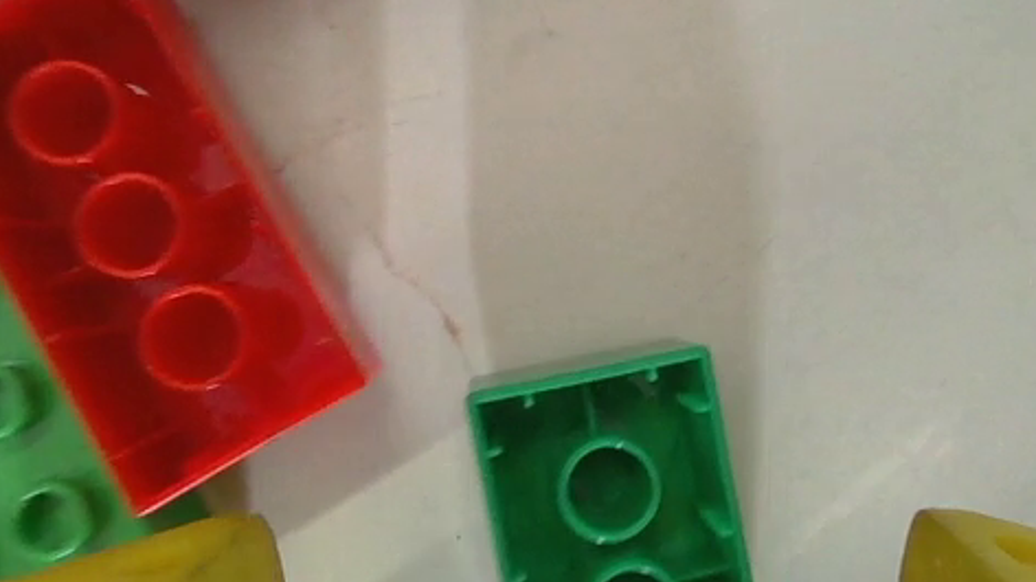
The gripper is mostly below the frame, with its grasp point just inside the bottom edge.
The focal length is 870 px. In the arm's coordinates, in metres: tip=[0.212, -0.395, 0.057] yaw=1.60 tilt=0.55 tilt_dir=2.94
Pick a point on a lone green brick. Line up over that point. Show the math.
Lone green brick: pixel (626, 556)
Going straight down, the gripper lands at: (572, 520)
Offset right in the image ≈ 0.007 m
Offset up in the image ≈ -0.005 m
Image right, in the arm's axes = (cos(yaw), sin(yaw)) = (cos(1.60), sin(1.60)) = (-0.029, 1.000)
Image up, in the arm's axes = (-sin(yaw), cos(yaw)) = (-1.000, -0.029)
Move = offset right × image right + offset up × image up = 0.007 × (-0.029, 1.000) + (-0.005) × (-1.000, -0.029) = (0.005, 0.007) m
Goal = tip + move = (0.212, -0.395) + (0.005, 0.007) = (0.217, -0.388) m
Length of the move = √(0.005² + 0.007²) = 0.009 m
Lined up already (within 0.02 m)? 0.009 < 0.02, so yes
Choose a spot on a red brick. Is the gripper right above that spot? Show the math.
Red brick: pixel (128, 249)
Going straight down, the gripper lands at: (572, 520)
Offset right in the image ≈ -0.055 m
Offset up in the image ≈ 0.035 m
Image right, in the arm's axes = (cos(yaw), sin(yaw)) = (cos(1.60), sin(1.60)) = (-0.029, 1.000)
Image up, in the arm's axes = (-sin(yaw), cos(yaw)) = (-1.000, -0.029)
Move = offset right × image right + offset up × image up = -0.055 × (-0.029, 1.000) + 0.035 × (-1.000, -0.029) = (-0.033, -0.056) m
Goal = tip + move = (0.212, -0.395) + (-0.033, -0.056) = (0.179, -0.451) m
Length of the move = √((-0.033)² + (-0.056)²) = 0.065 m
Lined up (within 0.02 m)? 0.065 ≥ 0.02, so no
